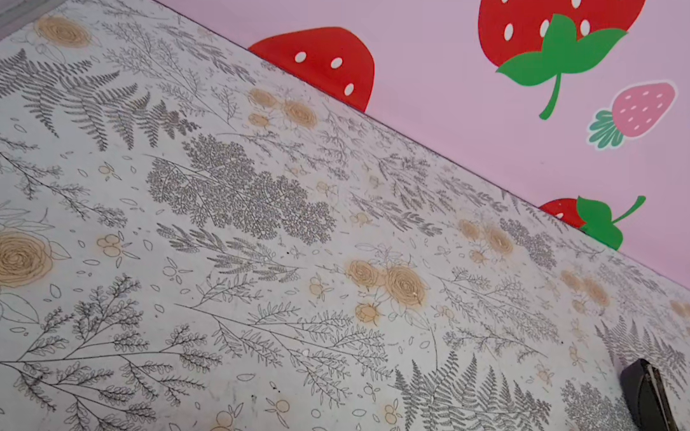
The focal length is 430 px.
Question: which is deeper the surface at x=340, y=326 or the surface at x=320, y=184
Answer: the surface at x=320, y=184

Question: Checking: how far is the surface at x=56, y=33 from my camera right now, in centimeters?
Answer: 41.7 cm

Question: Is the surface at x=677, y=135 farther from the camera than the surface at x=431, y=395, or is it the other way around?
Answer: the surface at x=677, y=135

